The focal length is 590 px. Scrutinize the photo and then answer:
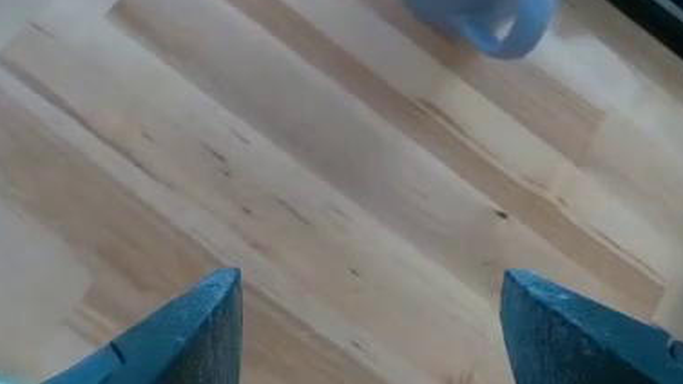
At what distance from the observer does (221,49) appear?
11.03 inches

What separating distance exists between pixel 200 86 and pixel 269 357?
128mm

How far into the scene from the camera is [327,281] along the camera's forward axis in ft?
0.888

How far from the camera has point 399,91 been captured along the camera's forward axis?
29.8 centimetres

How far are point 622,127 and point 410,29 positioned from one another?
0.420ft

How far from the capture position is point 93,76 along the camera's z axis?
0.263 m

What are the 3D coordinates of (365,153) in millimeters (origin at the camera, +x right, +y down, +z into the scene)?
(11, -19, 287)

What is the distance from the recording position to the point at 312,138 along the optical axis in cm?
28.2

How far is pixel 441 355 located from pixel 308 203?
3.71 inches

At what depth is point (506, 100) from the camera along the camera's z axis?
1.023 ft

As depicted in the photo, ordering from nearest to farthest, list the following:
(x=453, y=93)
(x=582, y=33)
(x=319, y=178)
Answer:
(x=319, y=178)
(x=453, y=93)
(x=582, y=33)

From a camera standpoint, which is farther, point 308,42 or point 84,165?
point 308,42

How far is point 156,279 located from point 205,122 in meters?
0.075

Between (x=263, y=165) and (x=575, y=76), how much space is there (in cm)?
17.8

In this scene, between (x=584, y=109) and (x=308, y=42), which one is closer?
(x=308, y=42)

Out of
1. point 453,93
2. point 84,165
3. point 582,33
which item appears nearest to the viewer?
point 84,165

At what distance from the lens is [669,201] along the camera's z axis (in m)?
0.322

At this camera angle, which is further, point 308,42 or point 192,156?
point 308,42

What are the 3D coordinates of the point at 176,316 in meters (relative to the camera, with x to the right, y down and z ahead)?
(-0.024, 0.018, 0.085)

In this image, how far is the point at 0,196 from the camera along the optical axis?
24.4 cm

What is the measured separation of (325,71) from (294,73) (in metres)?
0.016

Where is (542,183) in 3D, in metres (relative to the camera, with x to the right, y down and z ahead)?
(0.104, -0.004, 0.307)

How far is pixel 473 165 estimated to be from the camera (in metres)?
0.300
